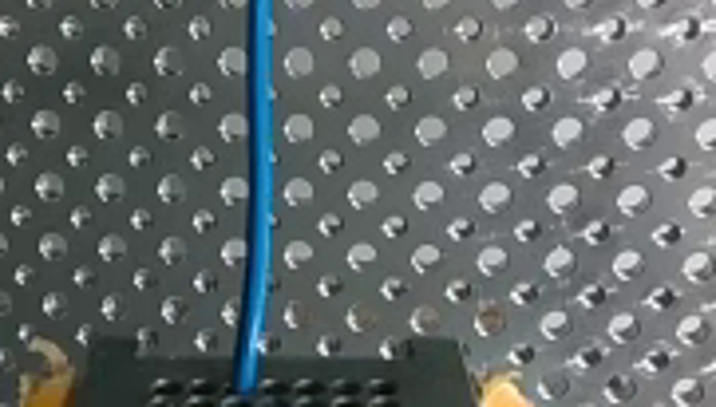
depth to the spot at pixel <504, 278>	14.6 in
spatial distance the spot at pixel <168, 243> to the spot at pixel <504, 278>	4.2 in
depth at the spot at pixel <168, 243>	14.9 in
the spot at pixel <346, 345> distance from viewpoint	15.0 in
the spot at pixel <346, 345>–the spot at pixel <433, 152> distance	2.7 in
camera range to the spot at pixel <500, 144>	14.3 in
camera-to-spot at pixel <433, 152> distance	14.3 in
